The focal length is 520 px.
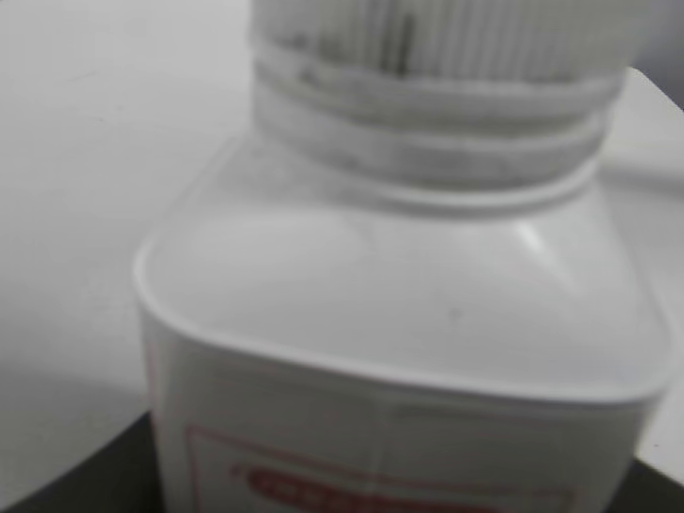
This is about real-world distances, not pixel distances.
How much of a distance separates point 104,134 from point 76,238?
7.9cm

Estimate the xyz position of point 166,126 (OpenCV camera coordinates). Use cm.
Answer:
(-9.1, -5.8, 27.3)

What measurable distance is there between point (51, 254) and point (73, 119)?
0.103 m

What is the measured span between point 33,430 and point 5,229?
90 millimetres

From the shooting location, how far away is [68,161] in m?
0.237

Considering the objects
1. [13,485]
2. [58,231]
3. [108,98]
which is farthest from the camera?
[108,98]

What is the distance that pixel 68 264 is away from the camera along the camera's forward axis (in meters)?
0.191

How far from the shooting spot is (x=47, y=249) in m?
0.195

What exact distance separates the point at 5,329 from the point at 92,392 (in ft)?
0.126

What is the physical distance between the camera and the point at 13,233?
0.198m

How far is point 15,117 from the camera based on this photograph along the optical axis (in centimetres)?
26.1

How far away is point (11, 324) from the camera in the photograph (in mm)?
168

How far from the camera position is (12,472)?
0.134 metres

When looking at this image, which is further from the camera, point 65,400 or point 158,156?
point 158,156

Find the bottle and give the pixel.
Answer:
(406, 352)

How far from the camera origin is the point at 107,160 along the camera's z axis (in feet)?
0.795

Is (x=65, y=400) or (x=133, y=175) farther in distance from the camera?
(x=133, y=175)

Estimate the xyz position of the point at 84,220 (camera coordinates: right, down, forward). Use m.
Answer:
(-0.102, -0.007, 0.209)
